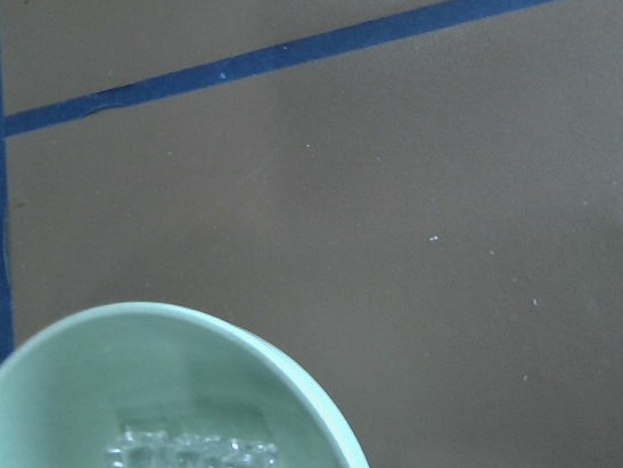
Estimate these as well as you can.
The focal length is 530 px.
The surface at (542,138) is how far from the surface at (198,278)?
Straight line: 13.9 cm.

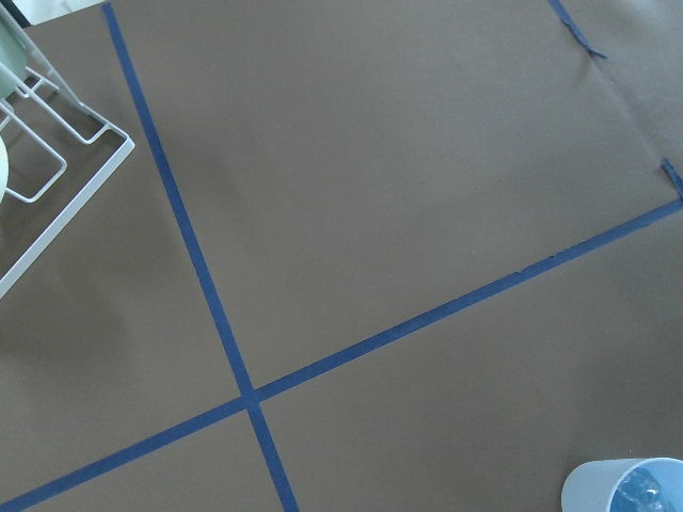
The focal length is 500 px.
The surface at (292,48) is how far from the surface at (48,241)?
Straight line: 27.1 cm.

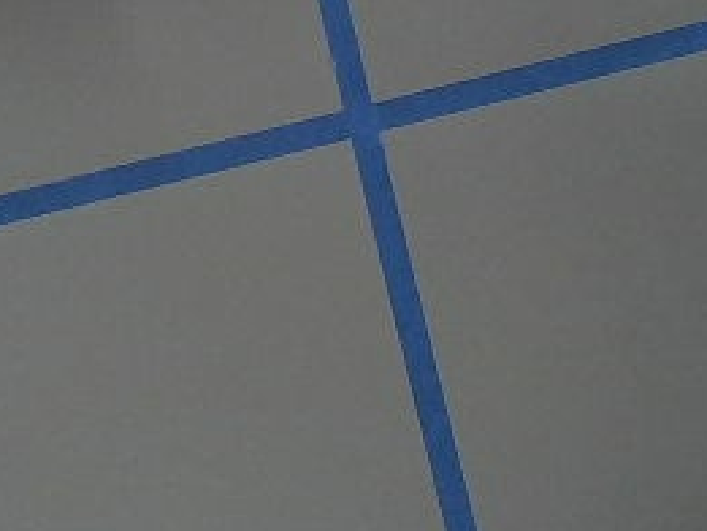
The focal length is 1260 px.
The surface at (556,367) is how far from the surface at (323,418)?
Straight line: 7.9 cm.

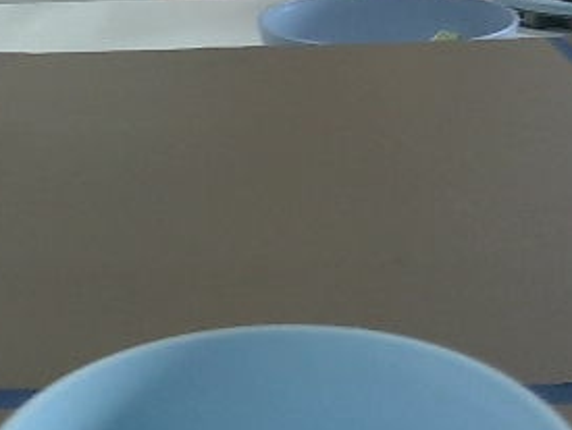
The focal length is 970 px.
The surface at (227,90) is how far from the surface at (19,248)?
Straight line: 21.9 cm.

